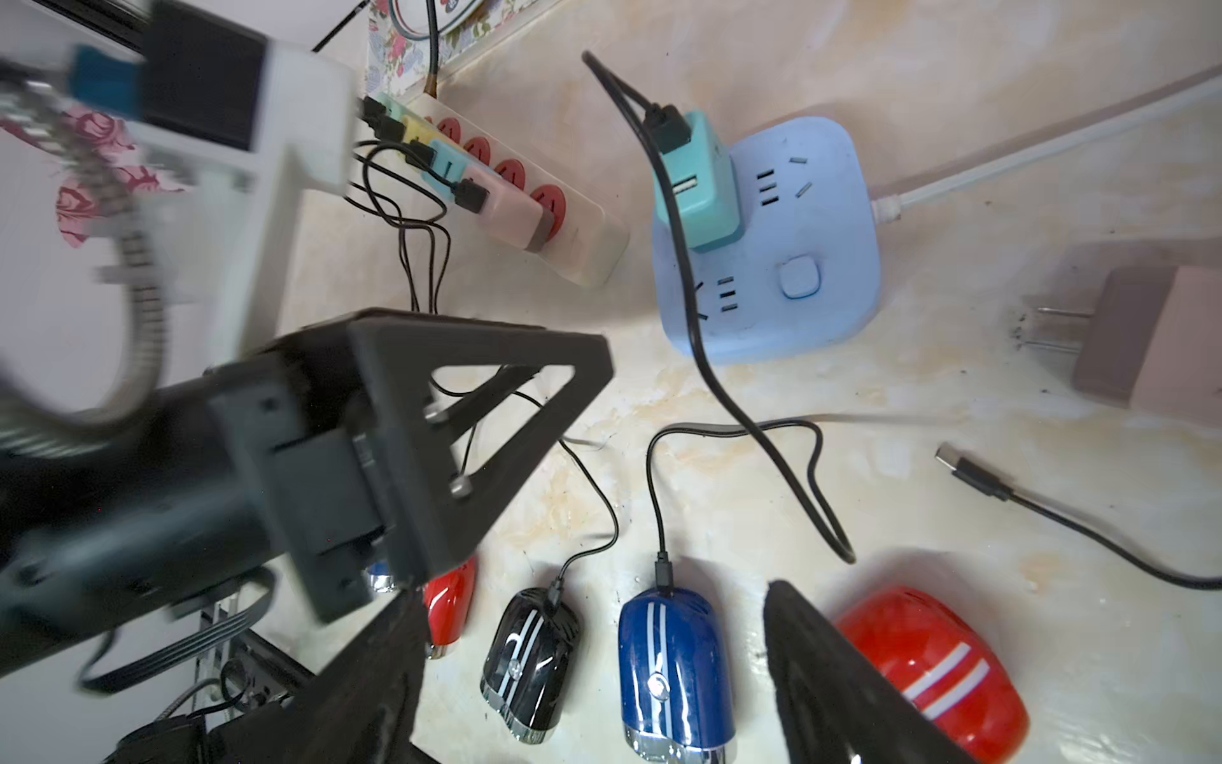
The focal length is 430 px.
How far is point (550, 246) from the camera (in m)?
0.274
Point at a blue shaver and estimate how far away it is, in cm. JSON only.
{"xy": [674, 669], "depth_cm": 20.3}
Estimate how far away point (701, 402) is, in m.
0.240
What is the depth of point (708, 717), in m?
0.194
